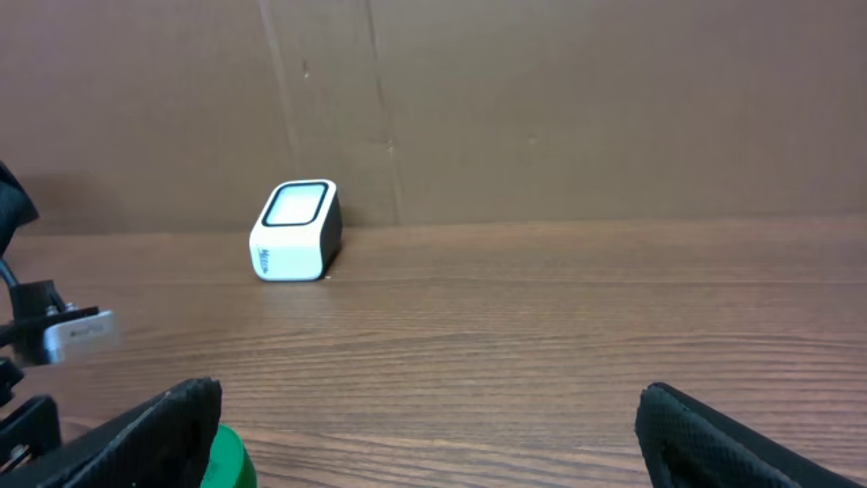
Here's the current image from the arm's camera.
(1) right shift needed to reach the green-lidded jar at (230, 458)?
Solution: No
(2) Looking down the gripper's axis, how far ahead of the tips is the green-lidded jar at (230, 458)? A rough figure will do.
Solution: 7 centimeters
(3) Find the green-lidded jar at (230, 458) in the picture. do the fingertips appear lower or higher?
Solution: Higher
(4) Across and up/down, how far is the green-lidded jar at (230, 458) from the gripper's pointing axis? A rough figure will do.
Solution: 9 centimeters left and 11 centimeters down
